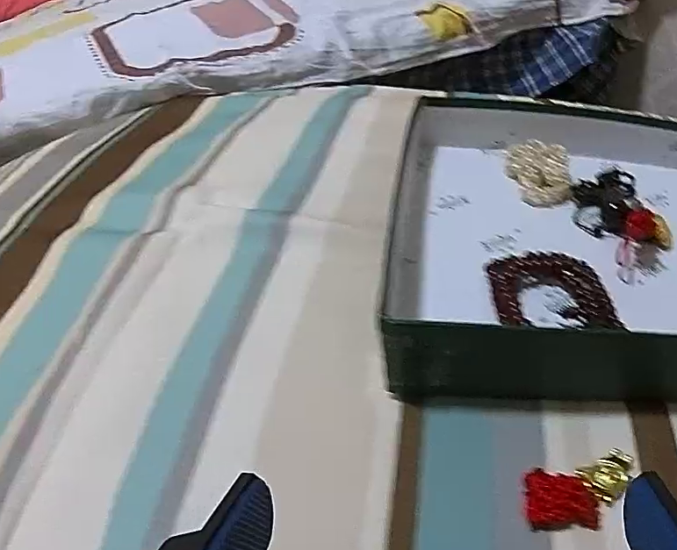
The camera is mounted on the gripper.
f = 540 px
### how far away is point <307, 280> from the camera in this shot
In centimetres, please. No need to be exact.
Around 24 centimetres

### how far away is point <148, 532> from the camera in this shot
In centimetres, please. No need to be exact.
Around 15 centimetres

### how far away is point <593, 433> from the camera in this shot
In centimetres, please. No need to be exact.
Around 16 centimetres

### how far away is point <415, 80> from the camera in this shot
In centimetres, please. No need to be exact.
Around 71 centimetres

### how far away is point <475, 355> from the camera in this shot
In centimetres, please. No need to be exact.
Around 17 centimetres

